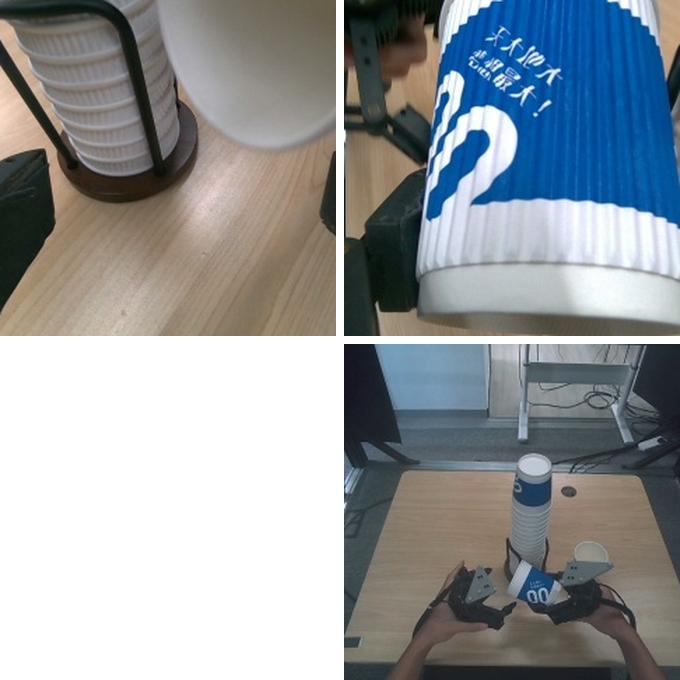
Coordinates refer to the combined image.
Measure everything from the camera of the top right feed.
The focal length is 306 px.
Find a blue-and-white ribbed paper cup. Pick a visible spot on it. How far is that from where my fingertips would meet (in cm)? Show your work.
Where the fingertips would meet: at (541, 185), depth ≈ 11.2 cm
Blue-and-white ribbed paper cup: at (550, 161), depth ≈ 5.9 cm
Forward = object depth - fingertip depth = 5.9 - 11.2 = -5.3 cm
Right of the fingertips ≈ -0.2 cm
Down from the fingertips ≈ -0.8 cm
Total distance = sqrt(forward^2 + right^2 + down^2) = sqrt((-5.3)^2 + (-0.2)^2 + (-0.8)^2) = 5.4 cm
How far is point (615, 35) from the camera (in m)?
0.069
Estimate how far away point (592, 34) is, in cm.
6.8
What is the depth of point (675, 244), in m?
0.061
